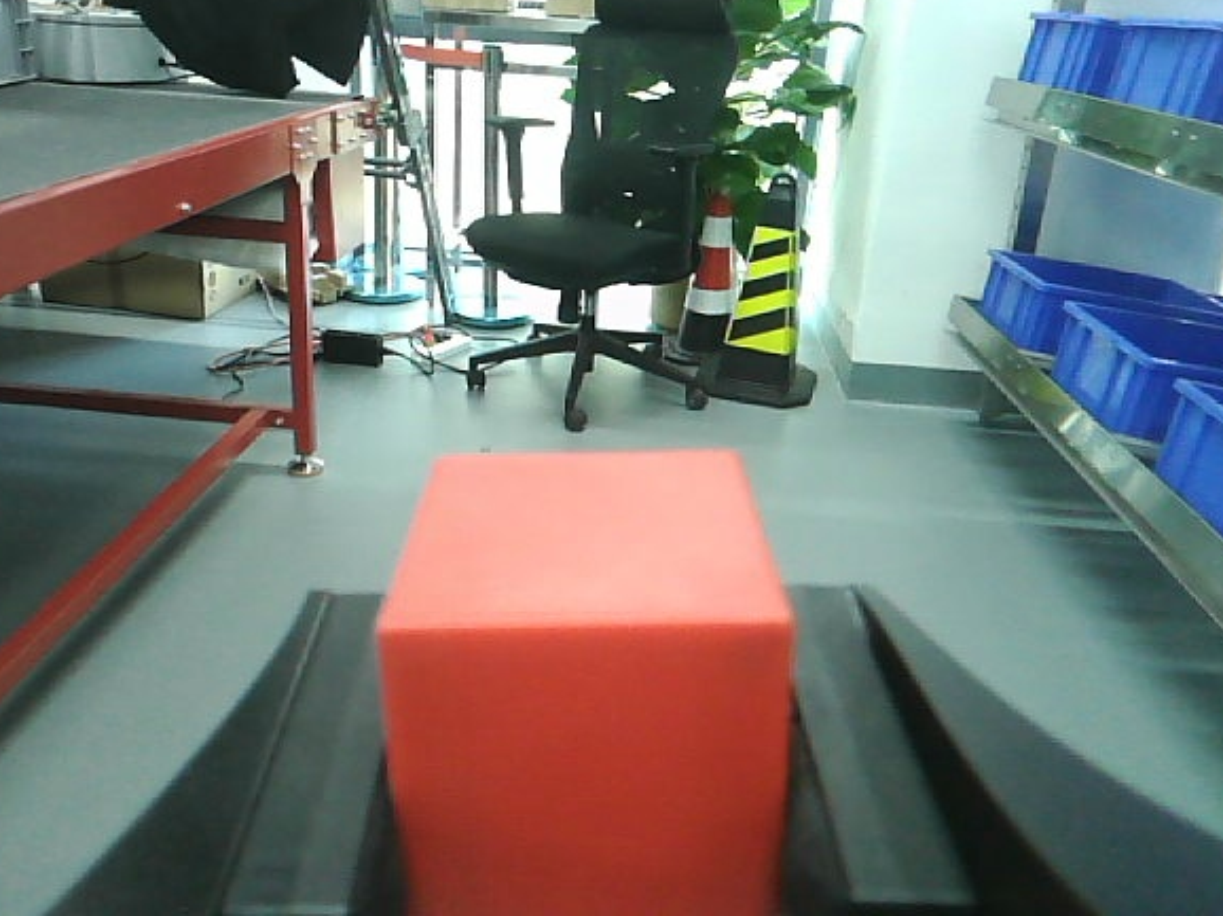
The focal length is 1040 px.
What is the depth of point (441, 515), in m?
0.10
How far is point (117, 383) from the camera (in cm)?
282.9
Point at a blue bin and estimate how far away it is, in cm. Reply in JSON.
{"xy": [1205, 462], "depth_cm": 151.9}
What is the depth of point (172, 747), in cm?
148.9
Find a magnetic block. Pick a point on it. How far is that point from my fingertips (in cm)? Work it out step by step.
Where the fingertips would meet: at (578, 631), depth ~ 12.0 cm
Magnetic block: at (589, 620), depth ~ 7.9 cm
Ahead = object depth - fingertip depth = 7.9 - 12.0 = -4.1 cm
Right of the fingertips ~ 0.1 cm
Down from the fingertips ~ -1.1 cm
Total distance = sqrt(ahead**2 + right**2 + down**2) = sqrt((-4.1)**2 + 0.1**2 + (-1.1)**2) = 4.2 cm
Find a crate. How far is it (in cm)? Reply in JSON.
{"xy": [1120, 364], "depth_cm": 182.9}
